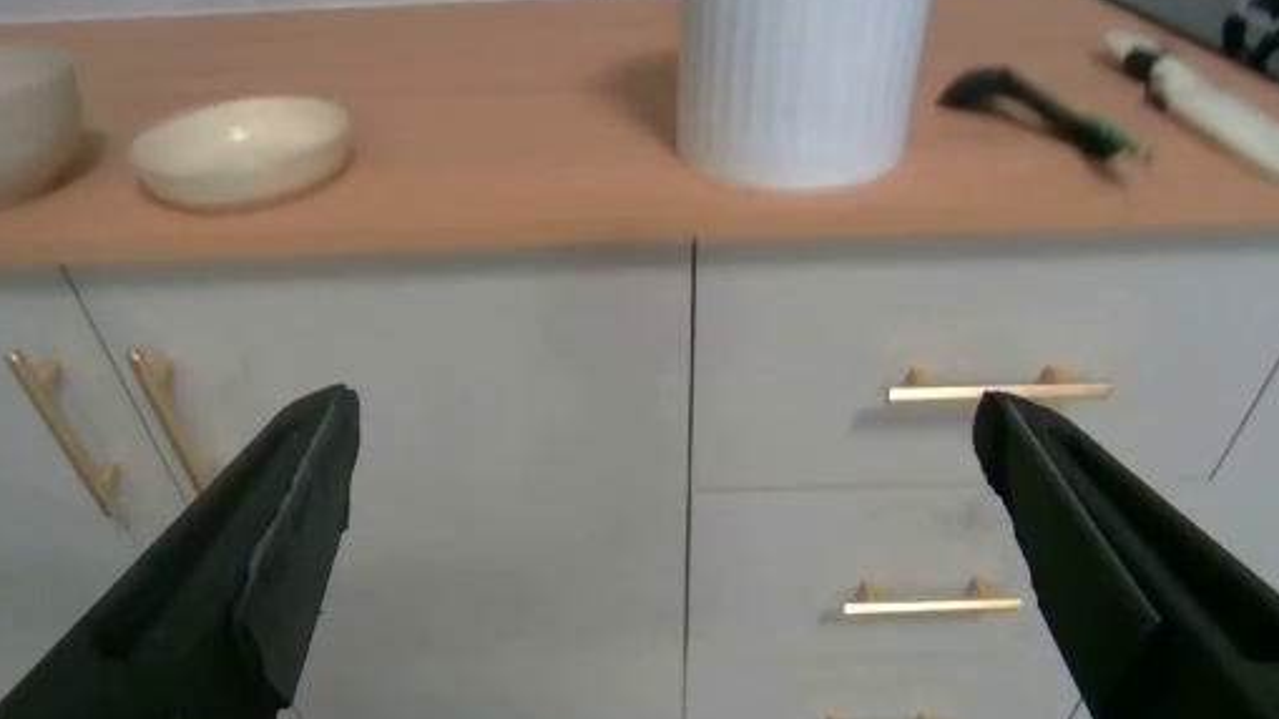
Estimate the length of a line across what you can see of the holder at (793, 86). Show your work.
True span ≈ 12.9 cm
Edges: (679, 86), (913, 86)
Apparent span = 913 - 679 = 234 px
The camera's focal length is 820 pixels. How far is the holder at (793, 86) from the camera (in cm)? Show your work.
Depth = focal length × true span / apparent span = 820 × 12.9 / 234 = 45.2 cm
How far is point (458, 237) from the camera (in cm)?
45.5
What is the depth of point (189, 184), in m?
0.460
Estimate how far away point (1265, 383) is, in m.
0.548
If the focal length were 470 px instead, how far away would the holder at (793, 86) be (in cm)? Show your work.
Depth = focal length × true span / apparent span = 470 × 12.9 / 234 = 25.9 cm
